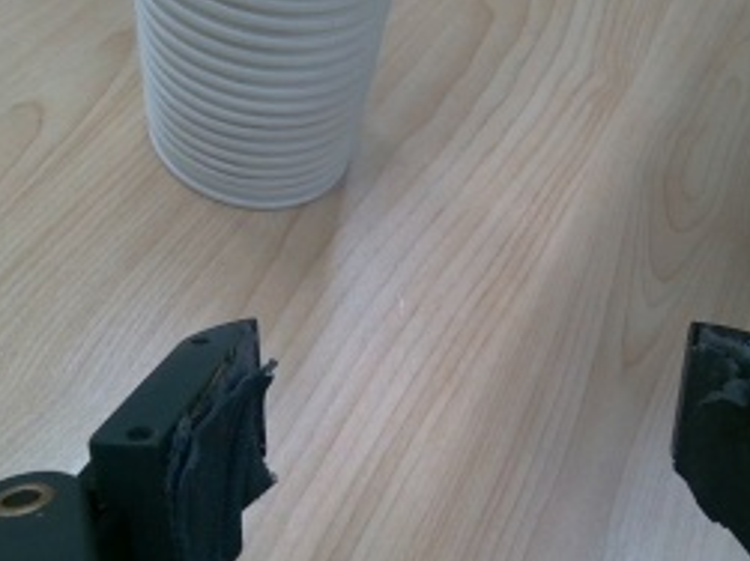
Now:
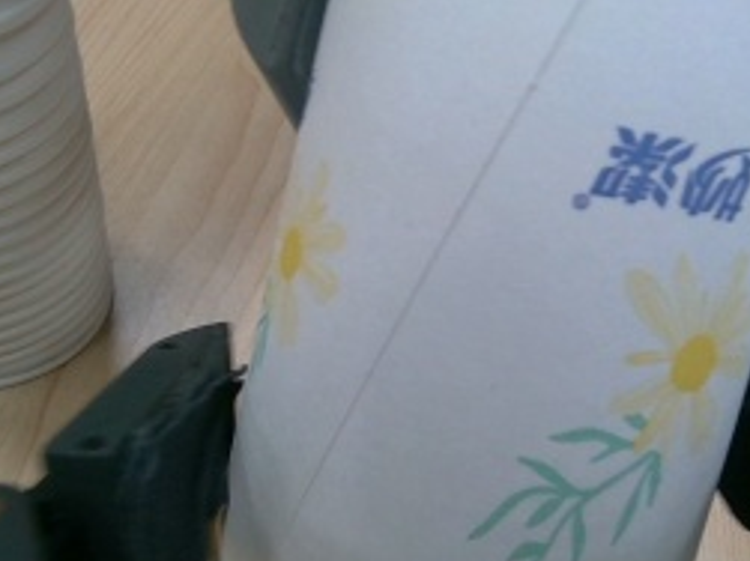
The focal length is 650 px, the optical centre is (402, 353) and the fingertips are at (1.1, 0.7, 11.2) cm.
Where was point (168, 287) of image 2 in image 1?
[394, 165]
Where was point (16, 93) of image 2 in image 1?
out of view
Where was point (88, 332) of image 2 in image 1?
[328, 182]
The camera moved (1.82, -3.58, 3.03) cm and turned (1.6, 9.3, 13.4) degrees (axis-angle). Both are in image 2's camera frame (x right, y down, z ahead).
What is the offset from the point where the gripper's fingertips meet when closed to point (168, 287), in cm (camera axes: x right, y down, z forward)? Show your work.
In image 1: (394, 165)
Lens distortion: small
Corrected for the turn = (394, 165) rotated by (-1.6, -9.3, -13.4) degrees = (247, 200)
Shift in y = 200 − 287 = -87 px
Pixels from centre = 200 − 353 = -153 px
Depth = (focal length × move down − pixels from centre × move ahead) ÷ shift = (650 × (-3.58) − (-153) × 3.03) ÷ (-87) = (-2327 − (-463.59)) ÷ (-87) = -1863.41 ÷ (-87) = 21.4 cm
Right of the camera = (x − centre x) × depth ÷ focal length = (168 − 402) × 21.4 ÷ 650 = -7.7 cm
Down from the camera = (y − centre y) × depth ÷ focal length = (287 − 353) × 21.4 ÷ 650 = -2.2 cm
Offset = (right, down, depth) − fingertips = (-7.7, -2.2, 21.4) − (1.1, 0.7, 11.2) = (-8.8, -2.9, 10.2) cm
Is that point where the fingertips would close? no
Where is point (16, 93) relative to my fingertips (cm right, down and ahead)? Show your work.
In image 1: out of view, so can't triangulate
Depth ≈ 12.0 cm
Right of the camera = (x − centre x) × depth ÷ focal length = (16 − 402) × 12.0 ÷ 650 = -7.1 cm
Down from the camera = (y − centre y) × depth ÷ focal length = (93 − 353) × 12.0 ÷ 650 = -4.8 cm
Offset = (right, down, depth) − fingertips = (-7.1, -4.8, 12.0) − (1.1, 0.7, 11.2) = (-8.2, -5.5, 0.8) cm
Is that point where the fingertips would close? no
